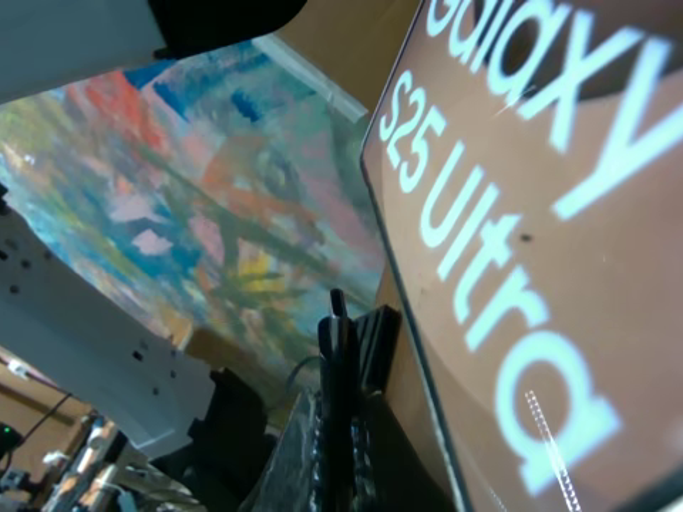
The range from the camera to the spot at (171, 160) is 99 cm.
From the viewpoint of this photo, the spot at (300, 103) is 78 cm away.
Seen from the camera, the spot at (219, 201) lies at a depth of 104 cm.
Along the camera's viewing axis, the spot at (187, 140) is 93 cm out.
